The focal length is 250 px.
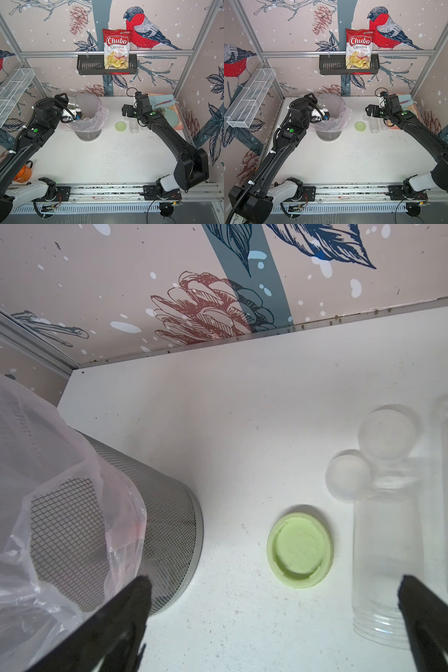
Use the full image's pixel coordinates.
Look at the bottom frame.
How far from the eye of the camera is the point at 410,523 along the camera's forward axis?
247 millimetres

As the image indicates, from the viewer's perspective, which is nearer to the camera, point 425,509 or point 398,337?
point 425,509

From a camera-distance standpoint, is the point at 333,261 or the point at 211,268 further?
the point at 211,268

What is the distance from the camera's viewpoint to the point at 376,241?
12.02 inches

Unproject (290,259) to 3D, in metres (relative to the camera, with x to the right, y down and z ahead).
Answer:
(0.101, -0.267, 0.366)

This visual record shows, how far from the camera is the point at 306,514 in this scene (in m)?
0.312

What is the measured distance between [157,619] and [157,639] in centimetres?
2.1

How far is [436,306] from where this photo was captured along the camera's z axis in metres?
0.318

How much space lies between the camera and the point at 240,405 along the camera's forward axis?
426 mm

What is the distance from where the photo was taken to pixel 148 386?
1.863 ft

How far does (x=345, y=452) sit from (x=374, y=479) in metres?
0.049

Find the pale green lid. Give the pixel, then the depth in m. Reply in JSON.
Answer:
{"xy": [301, 546], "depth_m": 0.295}

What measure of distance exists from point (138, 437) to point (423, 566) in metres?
0.489

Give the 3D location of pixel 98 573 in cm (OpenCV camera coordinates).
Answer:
(-9.7, 9.4, 22.6)

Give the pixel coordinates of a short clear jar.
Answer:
(386,565)

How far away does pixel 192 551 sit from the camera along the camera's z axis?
0.354 meters

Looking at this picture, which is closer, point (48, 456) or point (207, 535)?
point (48, 456)

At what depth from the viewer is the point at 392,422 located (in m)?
0.286

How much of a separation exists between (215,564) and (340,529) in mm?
174
